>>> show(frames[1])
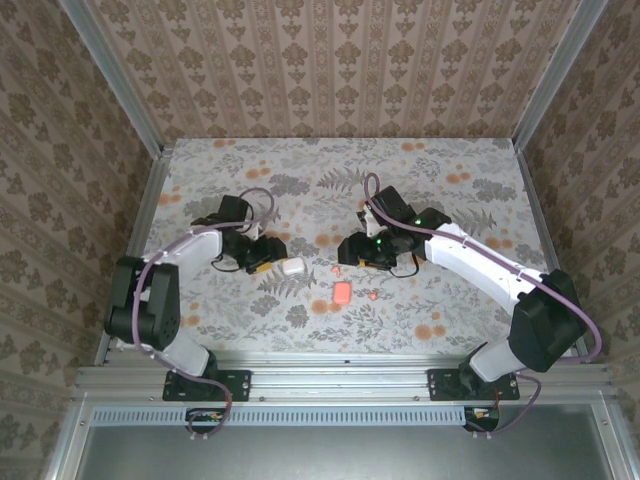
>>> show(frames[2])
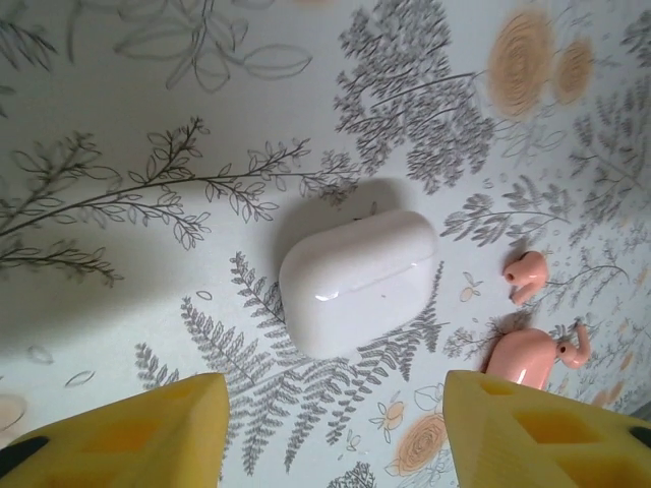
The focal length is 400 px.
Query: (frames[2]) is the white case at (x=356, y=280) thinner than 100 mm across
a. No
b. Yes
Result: b.
